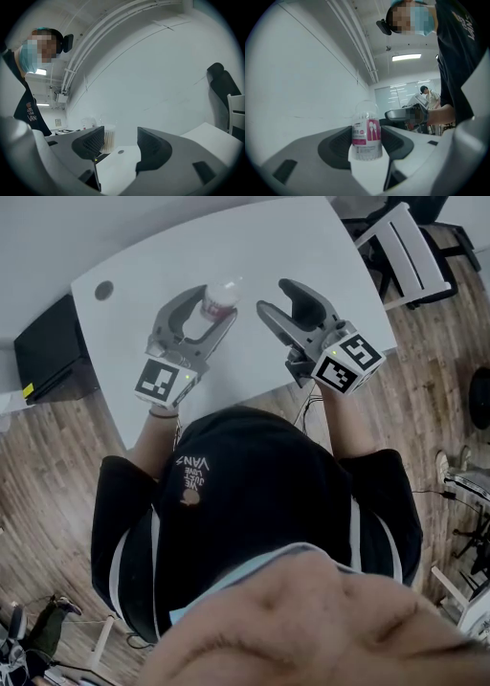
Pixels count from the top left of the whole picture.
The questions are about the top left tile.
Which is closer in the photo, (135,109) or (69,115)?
(135,109)

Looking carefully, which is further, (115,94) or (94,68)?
(94,68)

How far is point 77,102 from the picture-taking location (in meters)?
1.885

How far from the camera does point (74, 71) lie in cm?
138.2

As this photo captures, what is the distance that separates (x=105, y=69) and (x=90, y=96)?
78.7 centimetres

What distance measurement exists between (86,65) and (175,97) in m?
2.568

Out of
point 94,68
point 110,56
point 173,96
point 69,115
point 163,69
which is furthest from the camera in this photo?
point 69,115

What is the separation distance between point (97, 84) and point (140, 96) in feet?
3.371

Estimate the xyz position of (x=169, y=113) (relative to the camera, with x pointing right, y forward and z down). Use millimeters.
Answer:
(558, 548, 180)

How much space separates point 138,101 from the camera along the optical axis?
76.5cm

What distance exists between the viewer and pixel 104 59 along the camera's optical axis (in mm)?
1255

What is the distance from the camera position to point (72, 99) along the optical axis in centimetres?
229.2

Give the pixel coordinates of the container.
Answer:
(108, 138)

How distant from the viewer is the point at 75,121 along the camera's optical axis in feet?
6.769

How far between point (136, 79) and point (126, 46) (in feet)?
2.644

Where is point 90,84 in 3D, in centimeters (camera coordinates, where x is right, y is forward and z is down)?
(-86.9, 147.4, -38.9)

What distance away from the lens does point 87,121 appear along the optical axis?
1.162 m

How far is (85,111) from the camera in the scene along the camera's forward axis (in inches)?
59.83
